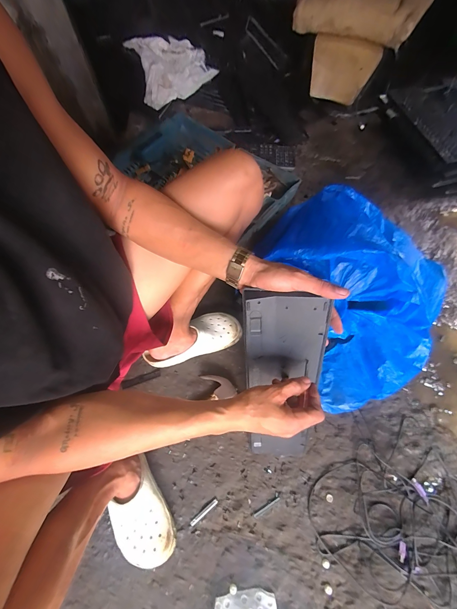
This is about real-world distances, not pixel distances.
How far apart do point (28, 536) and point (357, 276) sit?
718mm

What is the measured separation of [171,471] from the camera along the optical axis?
0.590 metres

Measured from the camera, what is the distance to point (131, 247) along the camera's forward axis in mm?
440

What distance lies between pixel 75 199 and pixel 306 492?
69.4 centimetres

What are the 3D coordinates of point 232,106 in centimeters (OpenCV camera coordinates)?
(1.7, -91.3, 119.8)

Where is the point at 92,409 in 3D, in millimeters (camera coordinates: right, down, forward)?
(-176, 136, 331)

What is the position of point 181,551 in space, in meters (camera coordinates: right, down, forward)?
(-0.097, 0.507, 0.525)

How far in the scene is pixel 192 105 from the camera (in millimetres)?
1300

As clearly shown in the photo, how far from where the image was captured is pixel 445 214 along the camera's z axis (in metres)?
0.927

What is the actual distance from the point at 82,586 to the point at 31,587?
1.116 feet

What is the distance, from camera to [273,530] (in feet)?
1.775

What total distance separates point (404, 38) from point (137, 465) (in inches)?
59.60

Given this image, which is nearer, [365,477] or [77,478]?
[77,478]

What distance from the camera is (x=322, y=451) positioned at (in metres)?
0.601

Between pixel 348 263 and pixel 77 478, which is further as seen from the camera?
pixel 348 263

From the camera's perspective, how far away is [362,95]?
1108 millimetres

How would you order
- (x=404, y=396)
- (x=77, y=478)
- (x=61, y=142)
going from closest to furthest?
(x=61, y=142) < (x=77, y=478) < (x=404, y=396)

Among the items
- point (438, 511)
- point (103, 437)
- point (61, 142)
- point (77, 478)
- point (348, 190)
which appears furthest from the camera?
point (348, 190)

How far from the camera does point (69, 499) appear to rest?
1.301 ft

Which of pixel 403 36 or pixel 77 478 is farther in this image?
pixel 403 36

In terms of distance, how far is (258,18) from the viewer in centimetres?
132.8

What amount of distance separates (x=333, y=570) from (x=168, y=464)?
0.391 metres

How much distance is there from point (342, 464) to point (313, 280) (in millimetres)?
504
